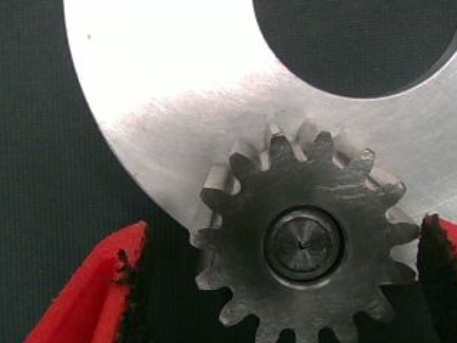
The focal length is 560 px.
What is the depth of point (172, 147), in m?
0.124
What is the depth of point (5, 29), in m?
0.129
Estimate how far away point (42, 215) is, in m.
0.130
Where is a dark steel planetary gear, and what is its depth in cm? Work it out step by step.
Pixel: (301, 236)
Edges: (222, 321), (377, 172)
Span in pixels = √((377 - 222)² + (321 - 172)²) = 215 px
Physical span ≈ 3.7 cm
Distance = focal length × physical span / span in pixels = 560 × 3.7 / 215 = 9.6 cm
